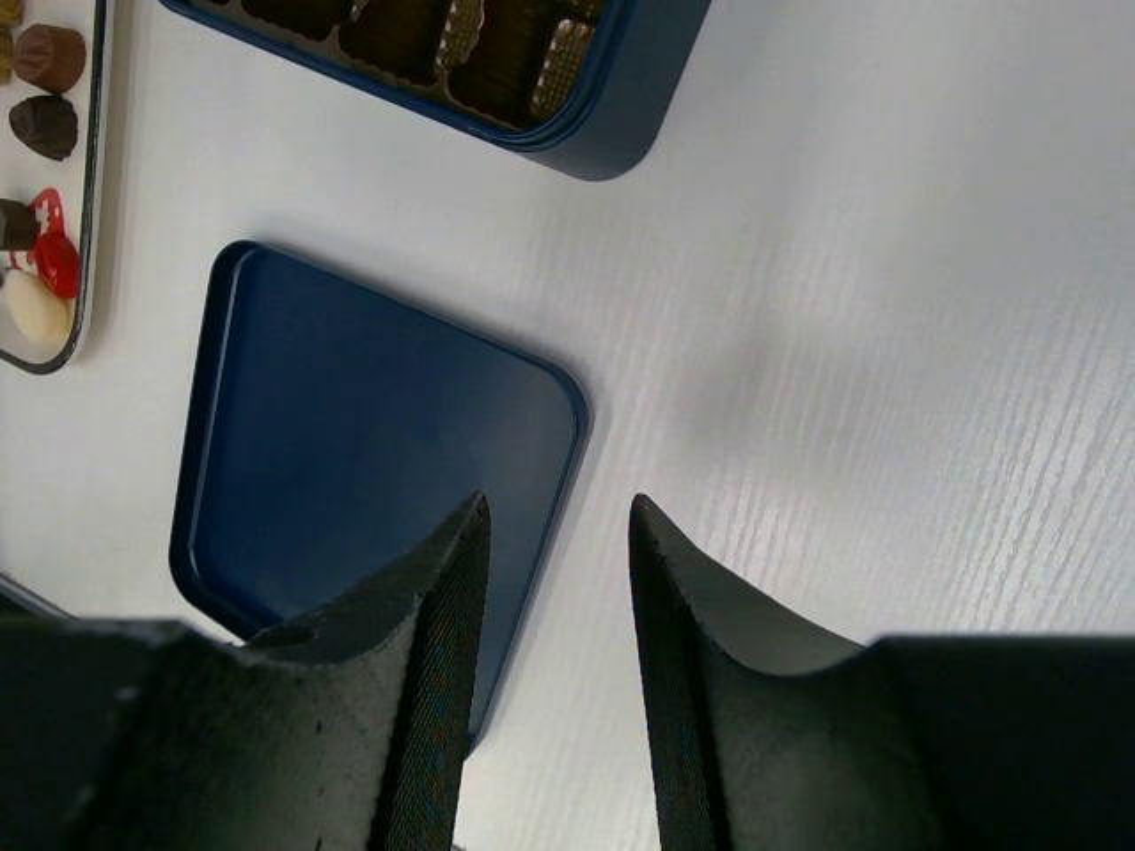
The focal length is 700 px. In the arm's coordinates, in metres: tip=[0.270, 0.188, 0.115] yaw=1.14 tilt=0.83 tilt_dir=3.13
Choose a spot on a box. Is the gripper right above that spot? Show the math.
Box: at (586, 107)
Going straight down, the gripper lands at: (682, 441)
Offset right in the picture ≈ -0.013 m
Offset up in the picture ≈ 0.095 m
Picture right, in the arm's axes = (cos(yaw), sin(yaw)) = (cos(1.14), sin(1.14)) = (0.418, 0.909)
Picture up, in the arm's axes = (-sin(yaw), cos(yaw)) = (-0.909, 0.418)
Move = offset right × picture right + offset up × picture up = -0.013 × (0.418, 0.909) + 0.095 × (-0.909, 0.418) = (-0.092, 0.028) m
Goal = tip + move = (0.270, 0.188) + (-0.092, 0.028) = (0.178, 0.216) m
Distance to move = √((-0.092)² + 0.028²) = 0.096 m
Lined up (within 0.02 m)? 0.096 ≥ 0.02, so no
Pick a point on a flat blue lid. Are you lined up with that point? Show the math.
Flat blue lid: at (357, 445)
Going straight down, the gripper lands at: (682, 441)
Offset right in the picture ≈ -0.142 m
Offset up in the picture ≈ -0.011 m
Picture right, in the arm's axes = (cos(yaw), sin(yaw)) = (cos(1.14), sin(1.14)) = (0.418, 0.909)
Picture up, in the arm's axes = (-sin(yaw), cos(yaw)) = (-0.909, 0.418)
Move = offset right × picture right + offset up × picture up = -0.142 × (0.418, 0.909) + (-0.011) × (-0.909, 0.418) = (-0.049, -0.134) m
Goal = tip + move = (0.270, 0.188) + (-0.049, -0.134) = (0.221, 0.054) m
Distance to move = √((-0.049)² + (-0.134)²) = 0.143 m
Lined up (within 0.02 m)? 0.143 ≥ 0.02, so no
